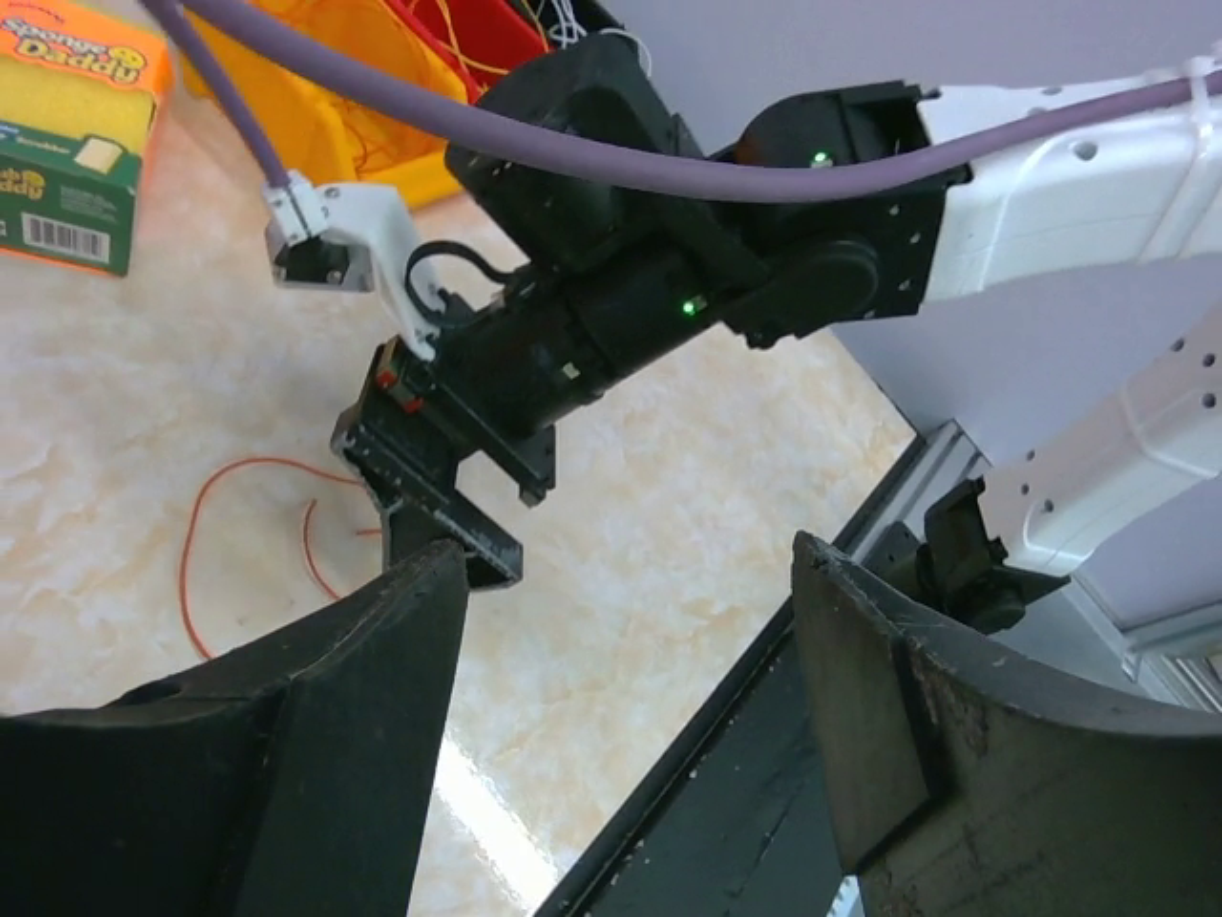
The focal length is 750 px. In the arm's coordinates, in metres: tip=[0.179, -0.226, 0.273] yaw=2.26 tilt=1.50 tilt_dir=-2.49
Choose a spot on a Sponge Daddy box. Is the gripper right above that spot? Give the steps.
Sponge Daddy box: pixel (86, 77)
Spot straight below the gripper: (333, 790)
Gap right in the picture ≈ -0.205 m
Gap up in the picture ≈ 0.295 m
Picture right, in the arm's axes = (cos(yaw), sin(yaw)) = (cos(2.26), sin(2.26)) = (-0.636, 0.772)
Picture up, in the arm's axes = (-sin(yaw), cos(yaw)) = (-0.772, -0.636)
Move = gap right × picture right + gap up × picture up = -0.205 × (-0.636, 0.772) + 0.295 × (-0.772, -0.636) = (-0.097, -0.346) m
New position = tip + move = (0.179, -0.226) + (-0.097, -0.346) = (0.082, -0.572) m
Length of the move = √((-0.097)² + (-0.346)²) = 0.359 m
Lined up (within 0.02 m)? 0.359 ≥ 0.02, so no
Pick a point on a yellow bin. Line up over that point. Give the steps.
Yellow bin: pixel (329, 138)
Spot straight below the gripper: (333, 790)
Gap right in the picture ≈ -0.095 m
Gap up in the picture ≈ 0.331 m
Picture right, in the arm's axes = (cos(yaw), sin(yaw)) = (cos(2.26), sin(2.26)) = (-0.636, 0.772)
Picture up, in the arm's axes = (-sin(yaw), cos(yaw)) = (-0.772, -0.636)
Move = gap right × picture right + gap up × picture up = -0.095 × (-0.636, 0.772) + 0.331 × (-0.772, -0.636) = (-0.195, -0.284) m
New position = tip + move = (0.179, -0.226) + (-0.195, -0.284) = (-0.016, -0.510) m
Length of the move = √((-0.195)² + (-0.284)²) = 0.345 m
Lined up already (within 0.02 m)? 0.345 ≥ 0.02, so no
